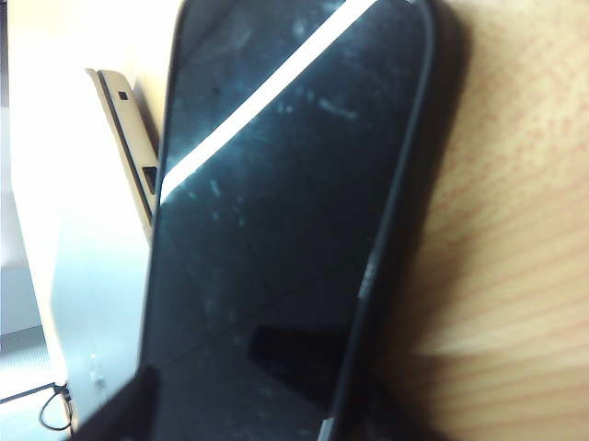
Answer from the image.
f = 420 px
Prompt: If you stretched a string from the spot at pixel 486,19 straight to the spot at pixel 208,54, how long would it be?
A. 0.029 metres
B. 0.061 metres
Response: B

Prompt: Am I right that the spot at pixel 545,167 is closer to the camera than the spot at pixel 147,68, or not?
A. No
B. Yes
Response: B

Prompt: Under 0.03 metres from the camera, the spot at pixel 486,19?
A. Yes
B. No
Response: B

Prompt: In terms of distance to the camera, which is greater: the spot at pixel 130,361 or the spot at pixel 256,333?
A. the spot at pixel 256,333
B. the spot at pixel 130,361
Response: B

